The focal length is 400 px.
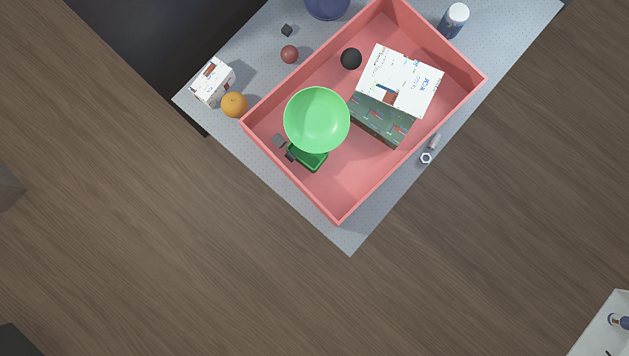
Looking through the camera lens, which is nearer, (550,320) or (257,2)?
(257,2)

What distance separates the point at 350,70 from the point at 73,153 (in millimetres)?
1406

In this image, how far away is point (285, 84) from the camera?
1.14 meters

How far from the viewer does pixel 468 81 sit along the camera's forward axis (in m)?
1.20

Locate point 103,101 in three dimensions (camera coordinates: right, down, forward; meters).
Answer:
(-1.014, -0.365, 1.900)

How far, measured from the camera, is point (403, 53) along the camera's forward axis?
1.26m

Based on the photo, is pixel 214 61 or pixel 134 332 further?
pixel 134 332

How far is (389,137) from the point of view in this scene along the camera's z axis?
3.812 ft

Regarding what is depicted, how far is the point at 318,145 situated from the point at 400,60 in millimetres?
339

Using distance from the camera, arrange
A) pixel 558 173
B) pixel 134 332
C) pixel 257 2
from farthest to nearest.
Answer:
1. pixel 558 173
2. pixel 134 332
3. pixel 257 2

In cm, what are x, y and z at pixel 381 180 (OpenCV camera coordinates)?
(18.3, 0.7, 107.8)

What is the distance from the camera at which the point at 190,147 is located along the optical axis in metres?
1.87

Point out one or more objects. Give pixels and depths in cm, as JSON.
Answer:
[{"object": "bowl", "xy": [317, 119], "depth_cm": 114.5}, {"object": "battery", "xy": [435, 142], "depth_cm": 119.3}, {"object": "ball", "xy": [289, 54], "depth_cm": 119.8}, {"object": "box", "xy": [213, 82], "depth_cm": 116.1}]

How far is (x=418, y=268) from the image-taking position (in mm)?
1807

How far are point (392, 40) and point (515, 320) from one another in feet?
4.47

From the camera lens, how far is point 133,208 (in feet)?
5.99

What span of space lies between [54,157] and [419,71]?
5.569ft

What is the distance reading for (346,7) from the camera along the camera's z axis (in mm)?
1257
